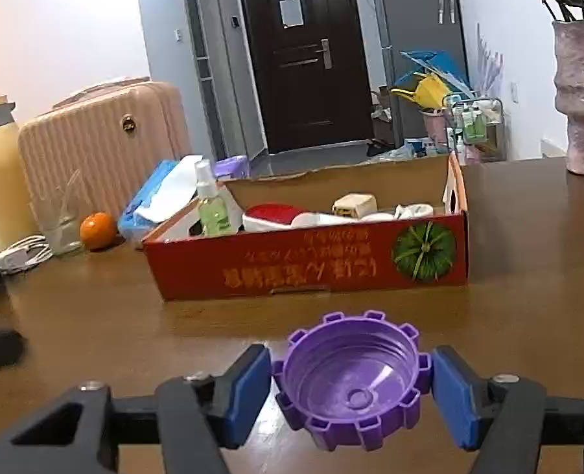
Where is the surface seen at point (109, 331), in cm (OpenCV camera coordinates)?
(-19.4, 9.8, 47.9)

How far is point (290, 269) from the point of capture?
1.507 ft

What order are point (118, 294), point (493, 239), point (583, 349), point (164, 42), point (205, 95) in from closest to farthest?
point (583, 349) → point (493, 239) → point (118, 294) → point (164, 42) → point (205, 95)

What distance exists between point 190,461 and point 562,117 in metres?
1.577

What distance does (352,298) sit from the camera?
0.442m

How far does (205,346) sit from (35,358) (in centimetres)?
20.2

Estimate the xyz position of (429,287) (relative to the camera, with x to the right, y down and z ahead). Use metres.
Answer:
(0.126, 0.047, 0.430)

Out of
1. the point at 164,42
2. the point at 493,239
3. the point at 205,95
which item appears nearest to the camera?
the point at 493,239

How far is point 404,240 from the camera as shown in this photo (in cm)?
41.8

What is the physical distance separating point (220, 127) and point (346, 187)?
375.2 centimetres

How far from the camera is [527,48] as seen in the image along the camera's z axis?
5.121 feet

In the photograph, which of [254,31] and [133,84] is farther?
[254,31]

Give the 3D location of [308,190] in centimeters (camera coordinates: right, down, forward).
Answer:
(2.2, -6.3, 66.1)

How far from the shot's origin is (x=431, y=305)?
0.401 m

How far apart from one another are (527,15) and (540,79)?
25.2 centimetres

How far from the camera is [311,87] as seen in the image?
16.044ft

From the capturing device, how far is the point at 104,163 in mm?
769

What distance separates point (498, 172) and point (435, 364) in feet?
2.217

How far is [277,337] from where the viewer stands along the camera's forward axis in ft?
1.343

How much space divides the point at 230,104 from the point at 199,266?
160.89 inches

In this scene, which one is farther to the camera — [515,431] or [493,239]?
[493,239]

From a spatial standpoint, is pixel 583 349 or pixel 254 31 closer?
pixel 583 349

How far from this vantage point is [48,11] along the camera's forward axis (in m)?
2.769
